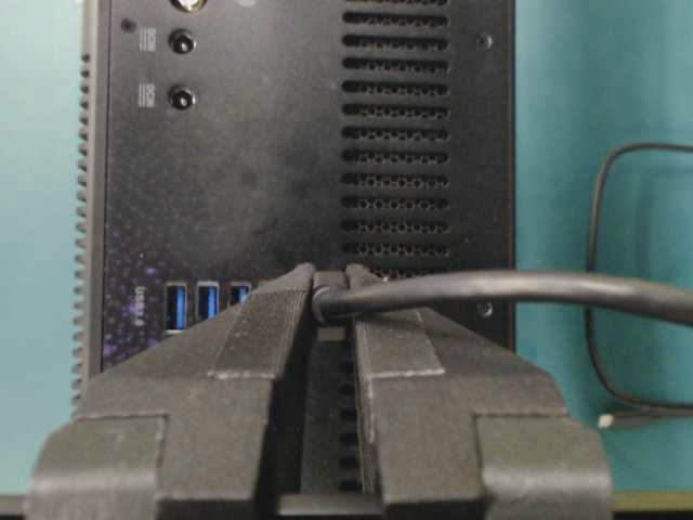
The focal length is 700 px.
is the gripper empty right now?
No, it's holding something.
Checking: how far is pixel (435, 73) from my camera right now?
17.6 cm
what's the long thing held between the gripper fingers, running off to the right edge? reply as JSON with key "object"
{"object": "cable"}
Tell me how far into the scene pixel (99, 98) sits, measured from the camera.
16.7 cm
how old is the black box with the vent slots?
Can't tell its age from a photo.
